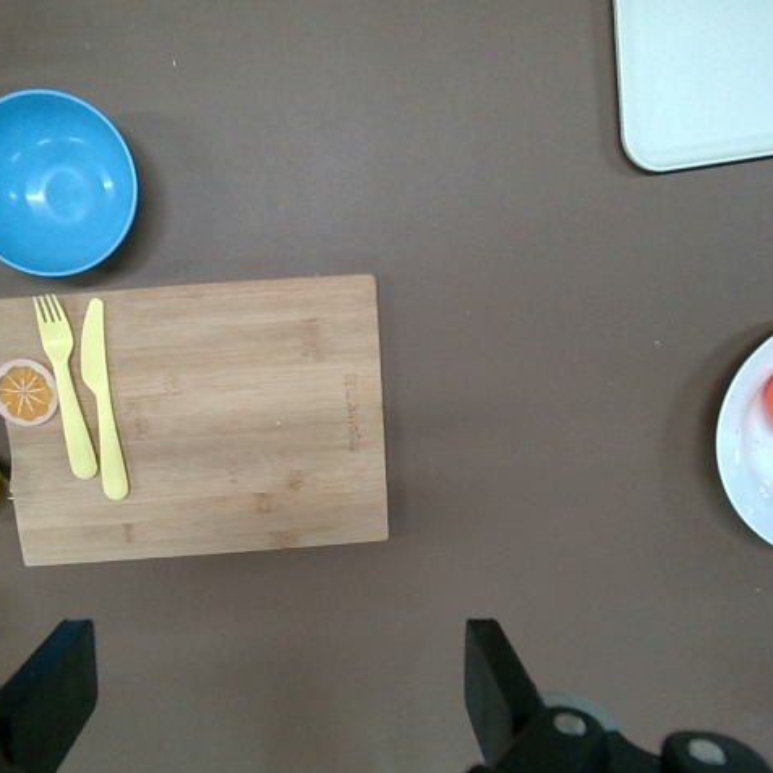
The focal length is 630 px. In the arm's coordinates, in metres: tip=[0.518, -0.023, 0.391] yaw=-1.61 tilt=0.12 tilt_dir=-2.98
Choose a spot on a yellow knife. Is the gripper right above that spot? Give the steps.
Yellow knife: pixel (94, 344)
Going straight down, the gripper lands at: (298, 377)
Offset right in the picture ≈ -0.169 m
Offset up in the picture ≈ 0.033 m
Picture right, in the arm's axes = (cos(yaw), sin(yaw)) = (cos(-1.61), sin(-1.61)) = (-0.039, -0.999)
Picture up, in the arm's axes = (-sin(yaw), cos(yaw)) = (0.999, -0.039)
Move = offset right × picture right + offset up × picture up = -0.169 × (-0.039, -0.999) + 0.033 × (0.999, -0.039) = (0.040, 0.168) m
New position = tip + move = (0.518, -0.023) + (0.040, 0.168) = (0.558, 0.145) m
Length of the move = √(0.040² + 0.168²) = 0.173 m
Lined up (within 0.02 m)? 0.173 ≥ 0.02, so no
